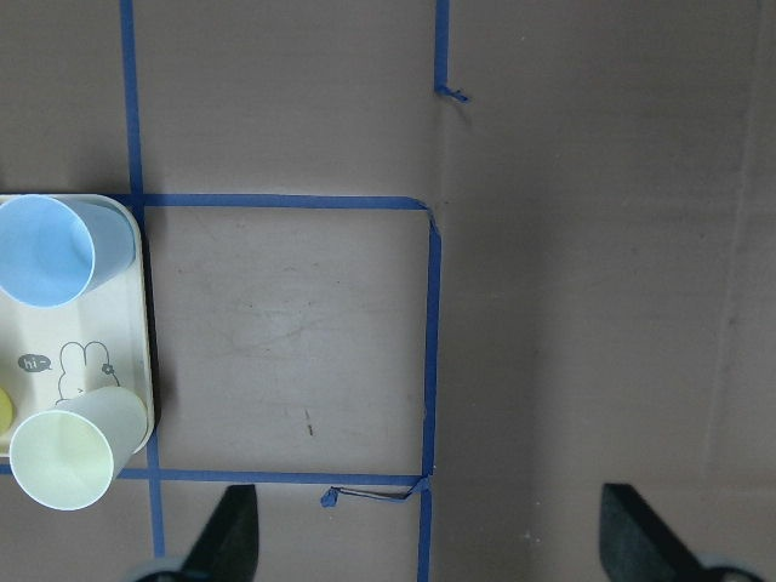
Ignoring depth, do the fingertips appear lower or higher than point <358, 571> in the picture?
Higher.
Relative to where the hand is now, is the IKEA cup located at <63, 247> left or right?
Left.
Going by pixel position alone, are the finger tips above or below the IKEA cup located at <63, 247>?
Below.
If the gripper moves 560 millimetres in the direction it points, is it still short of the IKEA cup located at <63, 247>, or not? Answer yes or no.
No.
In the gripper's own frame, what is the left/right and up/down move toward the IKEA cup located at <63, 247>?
274 millimetres left / 61 millimetres up.
